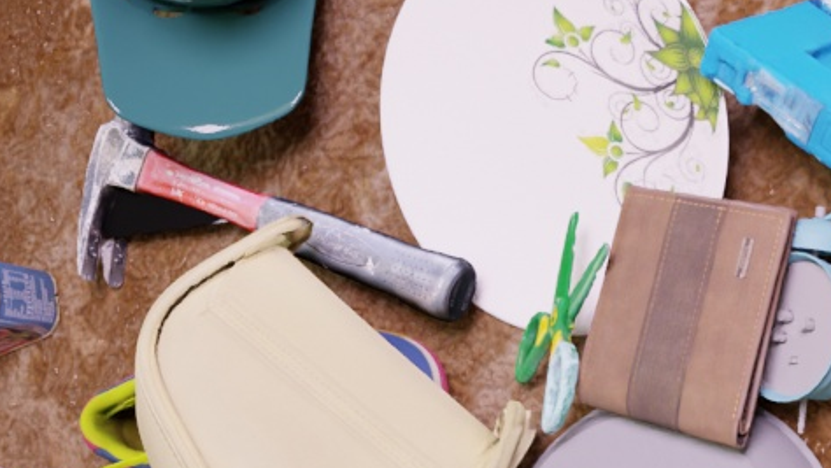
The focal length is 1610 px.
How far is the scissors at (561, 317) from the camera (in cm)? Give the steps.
Edges: (597, 249), (554, 433)
True span across the line of sight ~ 10.0 cm
Apparent span = sqrt((597 - 554)**2 + (433 - 249)**2) = 189 px
Distance from the camera = focal length * true span / apparent span = 1610 * 10.0 / 189 = 85.2 cm
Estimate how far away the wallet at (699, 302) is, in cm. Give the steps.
Edges: (709, 198), (659, 428)
True span across the line of sight ~ 11.9 cm
Apparent span = sqrt((709 - 659)**2 + (428 - 198)**2) = 235 px
Distance from the camera = focal length * true span / apparent span = 1610 * 11.9 / 235 = 81.5 cm
